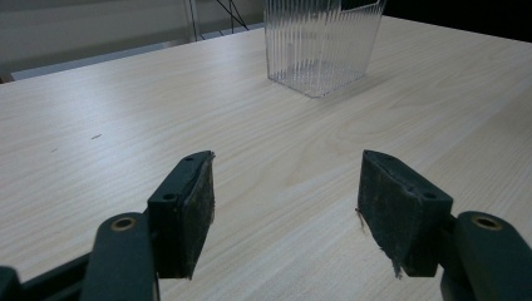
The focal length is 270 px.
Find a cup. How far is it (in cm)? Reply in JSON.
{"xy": [320, 43], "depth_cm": 25.2}
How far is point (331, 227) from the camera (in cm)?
16.5
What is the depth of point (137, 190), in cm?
19.1
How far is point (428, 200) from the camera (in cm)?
6.7
